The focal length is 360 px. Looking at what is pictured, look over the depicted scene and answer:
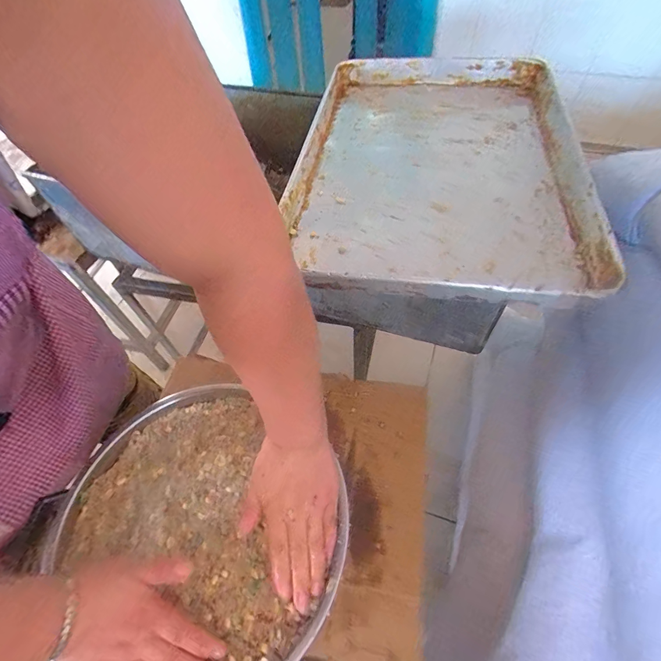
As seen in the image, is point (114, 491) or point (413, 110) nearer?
point (114, 491)

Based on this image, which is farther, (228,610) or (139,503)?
(139,503)

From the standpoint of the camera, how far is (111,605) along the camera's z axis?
33.5 centimetres

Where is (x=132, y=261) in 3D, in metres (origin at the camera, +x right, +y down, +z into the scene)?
(-0.433, -0.151, 0.794)

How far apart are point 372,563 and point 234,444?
224mm

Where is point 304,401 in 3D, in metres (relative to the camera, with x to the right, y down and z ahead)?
(-0.026, 0.069, 0.351)

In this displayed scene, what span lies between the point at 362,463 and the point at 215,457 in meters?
0.199

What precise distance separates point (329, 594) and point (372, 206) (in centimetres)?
49.5

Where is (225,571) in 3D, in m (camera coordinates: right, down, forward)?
(-0.115, 0.264, 0.397)

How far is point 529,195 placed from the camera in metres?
0.539

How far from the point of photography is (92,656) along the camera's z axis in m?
0.329

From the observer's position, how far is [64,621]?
0.312m

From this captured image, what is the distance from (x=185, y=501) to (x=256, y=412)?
5.29 inches

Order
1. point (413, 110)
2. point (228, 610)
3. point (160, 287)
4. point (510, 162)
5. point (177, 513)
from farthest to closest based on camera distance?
point (160, 287) → point (413, 110) → point (510, 162) → point (177, 513) → point (228, 610)

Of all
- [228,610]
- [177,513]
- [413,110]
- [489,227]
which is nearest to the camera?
[228,610]

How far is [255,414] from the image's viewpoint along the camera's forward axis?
501mm

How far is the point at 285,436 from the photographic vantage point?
381 millimetres

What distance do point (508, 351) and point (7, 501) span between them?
865mm

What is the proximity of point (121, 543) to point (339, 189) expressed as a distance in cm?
56.6

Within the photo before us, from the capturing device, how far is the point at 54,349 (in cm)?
47.6

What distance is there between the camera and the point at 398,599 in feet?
1.374

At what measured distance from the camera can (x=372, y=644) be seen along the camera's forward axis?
1.303 feet
